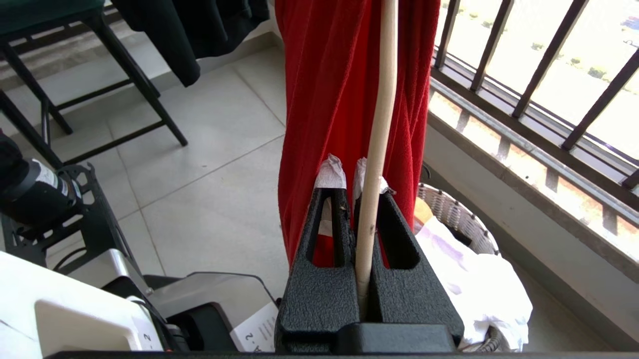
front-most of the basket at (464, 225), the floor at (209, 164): The basket.
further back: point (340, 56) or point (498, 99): Point (498, 99).
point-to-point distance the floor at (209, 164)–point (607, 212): 119.3 centimeters.
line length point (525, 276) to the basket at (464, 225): 42.9 centimeters.
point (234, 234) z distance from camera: 105.8 centimeters.
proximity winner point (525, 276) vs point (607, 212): Point (607, 212).
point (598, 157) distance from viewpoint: 70.8 centimeters.
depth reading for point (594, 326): 80.1 centimeters.
